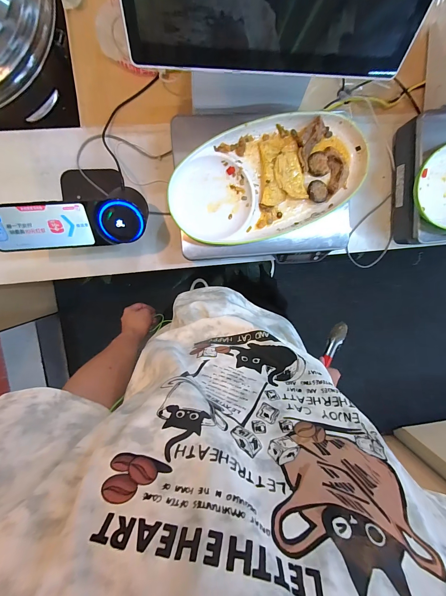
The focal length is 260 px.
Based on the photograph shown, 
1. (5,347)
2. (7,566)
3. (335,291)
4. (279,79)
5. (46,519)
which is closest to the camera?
(7,566)

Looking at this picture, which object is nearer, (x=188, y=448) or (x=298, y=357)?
(x=188, y=448)

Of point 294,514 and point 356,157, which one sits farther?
point 356,157

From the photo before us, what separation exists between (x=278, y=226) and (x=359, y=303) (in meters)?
1.22

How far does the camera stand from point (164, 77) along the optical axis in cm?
52.4

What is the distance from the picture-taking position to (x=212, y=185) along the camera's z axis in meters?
0.48

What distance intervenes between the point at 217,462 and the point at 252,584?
2.46 inches

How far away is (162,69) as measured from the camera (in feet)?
1.69

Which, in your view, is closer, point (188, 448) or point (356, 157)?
point (188, 448)

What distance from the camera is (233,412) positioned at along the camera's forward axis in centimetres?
26.0

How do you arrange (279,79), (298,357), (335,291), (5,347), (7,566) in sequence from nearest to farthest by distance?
(7,566), (298,357), (279,79), (5,347), (335,291)

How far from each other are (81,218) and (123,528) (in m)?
0.41

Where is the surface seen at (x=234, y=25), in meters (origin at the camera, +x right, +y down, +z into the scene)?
(0.030, -0.688, 0.669)

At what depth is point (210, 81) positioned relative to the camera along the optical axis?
49.8 cm

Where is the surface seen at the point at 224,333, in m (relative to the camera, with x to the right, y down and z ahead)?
(0.002, 0.051, 0.377)

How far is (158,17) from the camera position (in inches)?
25.59

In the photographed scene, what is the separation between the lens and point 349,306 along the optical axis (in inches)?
59.40

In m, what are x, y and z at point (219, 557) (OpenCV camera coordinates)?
(-0.002, 0.140, 0.143)

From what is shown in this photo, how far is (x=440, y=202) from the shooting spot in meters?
0.53

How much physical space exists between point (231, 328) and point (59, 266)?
1.406 feet

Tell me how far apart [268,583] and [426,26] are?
928 mm

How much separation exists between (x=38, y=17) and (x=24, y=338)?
97.8cm

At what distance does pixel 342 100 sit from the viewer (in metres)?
0.57
